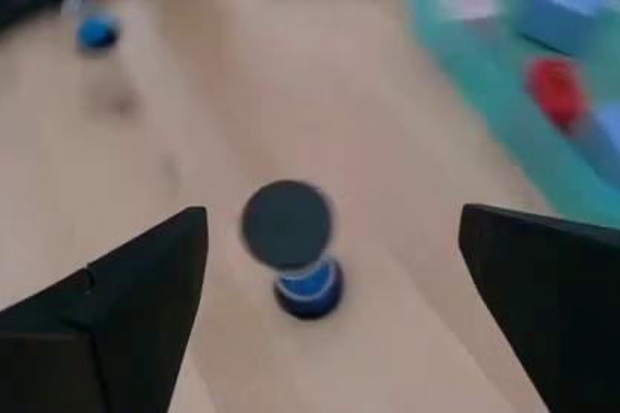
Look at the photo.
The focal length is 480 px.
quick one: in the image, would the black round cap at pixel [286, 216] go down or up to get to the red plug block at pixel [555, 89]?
Up
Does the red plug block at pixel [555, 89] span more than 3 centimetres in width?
Yes
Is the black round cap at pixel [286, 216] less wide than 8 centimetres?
Yes
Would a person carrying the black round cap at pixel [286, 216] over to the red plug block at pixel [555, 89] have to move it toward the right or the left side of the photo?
Right
